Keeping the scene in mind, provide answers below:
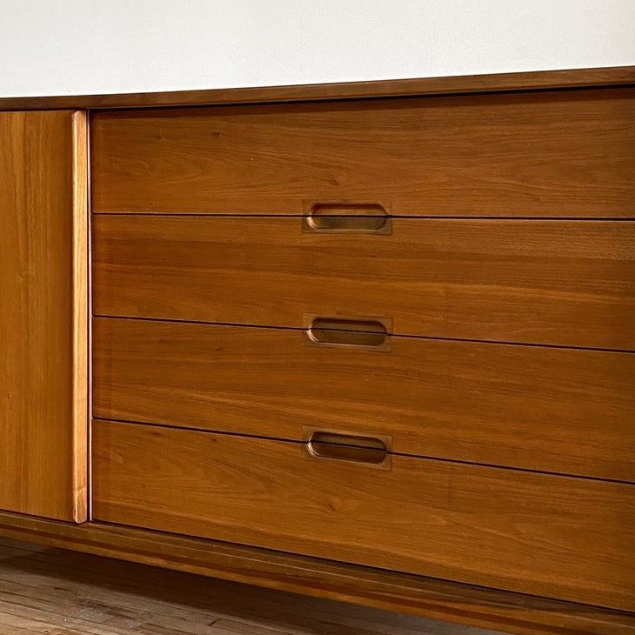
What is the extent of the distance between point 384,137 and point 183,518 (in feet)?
1.95

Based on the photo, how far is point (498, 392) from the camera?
1.43 meters

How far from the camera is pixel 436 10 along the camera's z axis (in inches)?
74.4

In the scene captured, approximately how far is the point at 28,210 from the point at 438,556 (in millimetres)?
751

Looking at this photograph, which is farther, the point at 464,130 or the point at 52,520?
the point at 52,520

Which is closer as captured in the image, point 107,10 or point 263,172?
point 263,172

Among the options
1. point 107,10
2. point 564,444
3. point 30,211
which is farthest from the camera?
point 107,10

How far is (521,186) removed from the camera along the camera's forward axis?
1.39m

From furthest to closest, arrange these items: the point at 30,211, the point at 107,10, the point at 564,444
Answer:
the point at 107,10, the point at 30,211, the point at 564,444

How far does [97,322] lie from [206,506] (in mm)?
303

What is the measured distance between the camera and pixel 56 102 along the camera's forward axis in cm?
166

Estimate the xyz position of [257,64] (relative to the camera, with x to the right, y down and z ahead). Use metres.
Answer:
(-0.10, -0.44, 2.05)

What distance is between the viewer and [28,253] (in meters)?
1.72

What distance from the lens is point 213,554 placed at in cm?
162

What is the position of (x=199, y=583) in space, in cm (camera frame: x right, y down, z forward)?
(-20, 45, 206)

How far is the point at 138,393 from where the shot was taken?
167cm

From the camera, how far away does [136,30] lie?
2157 mm

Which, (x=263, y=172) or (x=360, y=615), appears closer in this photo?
(x=263, y=172)

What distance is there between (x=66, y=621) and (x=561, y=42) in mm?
1167

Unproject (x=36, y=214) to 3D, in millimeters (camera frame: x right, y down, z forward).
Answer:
(-406, -149, 1703)

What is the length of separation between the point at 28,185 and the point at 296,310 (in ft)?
1.52

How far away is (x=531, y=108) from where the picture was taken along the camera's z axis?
4.48 ft

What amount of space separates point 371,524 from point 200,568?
0.89 feet
